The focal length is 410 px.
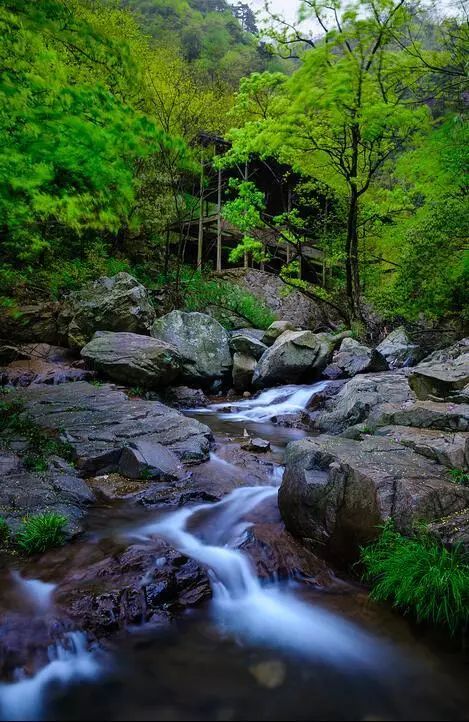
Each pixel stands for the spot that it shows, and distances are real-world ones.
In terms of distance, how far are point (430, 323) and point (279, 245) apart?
10.7 metres

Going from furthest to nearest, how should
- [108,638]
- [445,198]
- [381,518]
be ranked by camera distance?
[445,198]
[381,518]
[108,638]

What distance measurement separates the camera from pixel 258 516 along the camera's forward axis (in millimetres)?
5184

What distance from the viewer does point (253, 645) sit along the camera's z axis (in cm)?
337

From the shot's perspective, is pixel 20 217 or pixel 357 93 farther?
pixel 357 93

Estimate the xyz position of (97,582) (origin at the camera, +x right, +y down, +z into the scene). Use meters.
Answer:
(-1.19, 1.93, 3.59)

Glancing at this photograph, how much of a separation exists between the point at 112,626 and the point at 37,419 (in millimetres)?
4739

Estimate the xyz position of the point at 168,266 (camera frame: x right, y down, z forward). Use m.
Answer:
(-3.26, -4.67, 20.33)

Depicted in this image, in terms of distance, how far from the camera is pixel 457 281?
12320 millimetres

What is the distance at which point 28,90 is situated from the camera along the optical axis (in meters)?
3.80

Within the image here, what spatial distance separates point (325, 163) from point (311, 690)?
504 inches

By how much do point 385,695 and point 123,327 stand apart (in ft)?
37.9

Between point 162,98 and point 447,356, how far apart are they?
50.5ft

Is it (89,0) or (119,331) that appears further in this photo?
(89,0)

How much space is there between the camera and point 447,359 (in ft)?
34.1

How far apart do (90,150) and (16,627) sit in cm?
438

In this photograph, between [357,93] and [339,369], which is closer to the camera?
[357,93]

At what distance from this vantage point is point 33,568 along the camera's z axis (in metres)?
3.80

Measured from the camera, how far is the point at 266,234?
23.5m

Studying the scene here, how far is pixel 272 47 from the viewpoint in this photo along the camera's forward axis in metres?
11.5

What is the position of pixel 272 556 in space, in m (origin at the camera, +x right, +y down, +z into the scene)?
(0.40, 2.06, 4.34)

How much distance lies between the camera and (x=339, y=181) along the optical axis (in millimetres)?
13352

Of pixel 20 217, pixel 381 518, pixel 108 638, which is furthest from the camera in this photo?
pixel 20 217
